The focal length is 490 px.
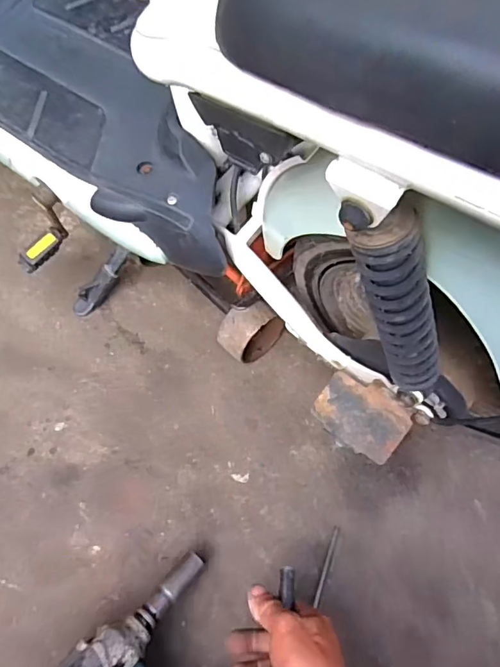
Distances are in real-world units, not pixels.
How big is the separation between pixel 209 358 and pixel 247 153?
45.0 cm

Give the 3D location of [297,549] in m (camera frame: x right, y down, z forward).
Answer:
(0.055, 0.251, 0.567)

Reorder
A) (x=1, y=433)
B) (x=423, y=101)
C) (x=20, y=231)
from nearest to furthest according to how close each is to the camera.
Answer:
1. (x=423, y=101)
2. (x=1, y=433)
3. (x=20, y=231)

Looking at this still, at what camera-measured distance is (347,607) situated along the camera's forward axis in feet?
1.791

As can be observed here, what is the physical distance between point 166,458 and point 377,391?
289 mm

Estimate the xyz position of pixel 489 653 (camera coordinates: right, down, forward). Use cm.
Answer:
(25.7, 34.3, 52.6)

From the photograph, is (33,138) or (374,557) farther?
(374,557)

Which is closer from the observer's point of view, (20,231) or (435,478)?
(435,478)

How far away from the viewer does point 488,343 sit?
34.1 centimetres

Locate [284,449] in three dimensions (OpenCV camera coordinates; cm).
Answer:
(4.5, 15.1, 63.7)

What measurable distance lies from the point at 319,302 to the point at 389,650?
38.8 centimetres

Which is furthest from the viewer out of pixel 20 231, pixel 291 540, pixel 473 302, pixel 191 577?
pixel 20 231

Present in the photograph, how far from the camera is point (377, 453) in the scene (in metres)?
0.472

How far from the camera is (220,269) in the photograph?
0.529 meters

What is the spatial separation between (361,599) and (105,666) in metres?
0.282

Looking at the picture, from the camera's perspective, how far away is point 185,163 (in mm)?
476

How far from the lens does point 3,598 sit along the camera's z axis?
1.719ft

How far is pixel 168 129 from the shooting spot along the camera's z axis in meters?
0.476

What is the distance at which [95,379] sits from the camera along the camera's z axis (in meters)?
0.687

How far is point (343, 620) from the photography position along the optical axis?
1.767 feet

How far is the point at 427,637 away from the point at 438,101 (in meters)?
0.553

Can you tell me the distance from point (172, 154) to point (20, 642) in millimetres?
516
